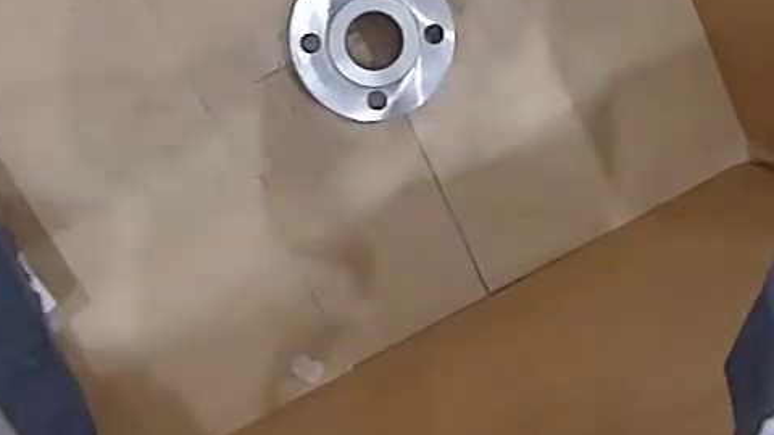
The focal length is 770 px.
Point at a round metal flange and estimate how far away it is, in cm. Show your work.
Position in the image: (368, 34)
Edge pixels: (287, 37), (453, 37)
Span in the image = 453 - 287 = 166 px
Actual span ≈ 5.7 cm
Distance from the camera = focal length · actual span / span in the image = 770 · 5.7 / 166 = 26.4 cm
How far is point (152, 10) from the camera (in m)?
0.257
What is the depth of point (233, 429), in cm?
29.1
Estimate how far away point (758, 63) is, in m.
0.259
